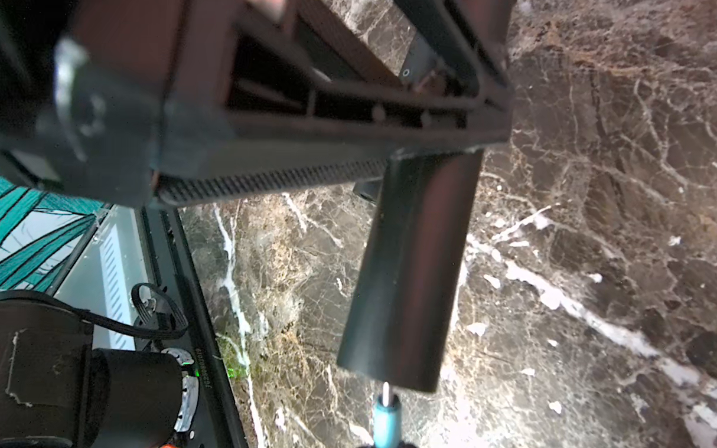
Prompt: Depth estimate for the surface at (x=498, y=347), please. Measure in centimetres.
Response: 18.0 cm

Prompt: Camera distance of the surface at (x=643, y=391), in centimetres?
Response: 14.3 cm

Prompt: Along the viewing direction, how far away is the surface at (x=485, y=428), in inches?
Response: 6.8 in

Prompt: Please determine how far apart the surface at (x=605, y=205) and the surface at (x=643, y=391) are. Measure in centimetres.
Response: 7.2 cm

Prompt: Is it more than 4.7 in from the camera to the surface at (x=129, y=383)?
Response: yes

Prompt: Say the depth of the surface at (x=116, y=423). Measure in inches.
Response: 10.0 in

